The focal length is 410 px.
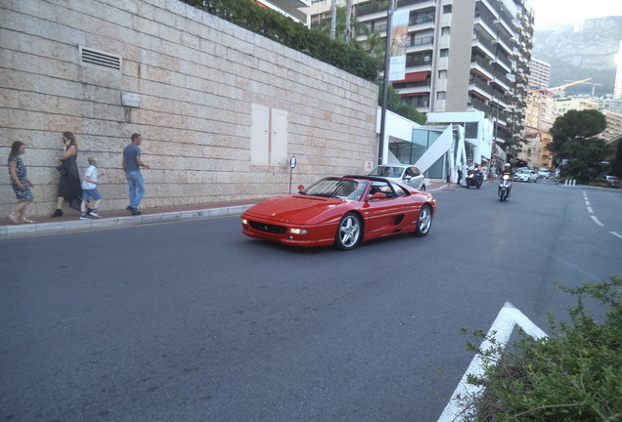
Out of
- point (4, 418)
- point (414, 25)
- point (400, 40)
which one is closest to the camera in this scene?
point (4, 418)

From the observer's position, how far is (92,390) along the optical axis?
2.49m

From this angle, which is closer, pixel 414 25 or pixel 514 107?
pixel 414 25

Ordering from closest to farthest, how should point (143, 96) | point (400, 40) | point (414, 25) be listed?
point (143, 96), point (400, 40), point (414, 25)

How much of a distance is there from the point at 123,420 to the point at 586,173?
60426 millimetres

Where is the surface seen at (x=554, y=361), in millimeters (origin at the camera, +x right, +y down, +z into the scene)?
(1174, 730, 1960)

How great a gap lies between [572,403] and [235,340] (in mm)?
2390

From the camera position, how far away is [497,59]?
2483 inches

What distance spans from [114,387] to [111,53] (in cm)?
960

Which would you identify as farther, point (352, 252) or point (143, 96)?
point (143, 96)

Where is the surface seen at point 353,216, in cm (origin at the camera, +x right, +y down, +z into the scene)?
(71, 9, 681)

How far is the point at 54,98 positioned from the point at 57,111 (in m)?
0.29

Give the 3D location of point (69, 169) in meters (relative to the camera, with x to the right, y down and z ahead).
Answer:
(-5.21, -0.90, 8.77)

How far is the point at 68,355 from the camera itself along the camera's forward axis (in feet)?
9.58

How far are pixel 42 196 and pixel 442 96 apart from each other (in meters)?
53.9

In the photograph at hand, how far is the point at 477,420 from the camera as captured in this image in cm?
174

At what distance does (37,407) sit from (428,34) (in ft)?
197

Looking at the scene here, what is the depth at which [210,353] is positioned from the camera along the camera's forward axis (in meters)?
3.04

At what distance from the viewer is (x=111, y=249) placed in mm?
6207

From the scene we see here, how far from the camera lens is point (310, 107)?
1698cm

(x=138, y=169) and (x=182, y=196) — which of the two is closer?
(x=138, y=169)

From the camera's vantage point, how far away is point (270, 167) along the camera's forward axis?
15.2 m

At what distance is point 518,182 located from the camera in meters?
44.9
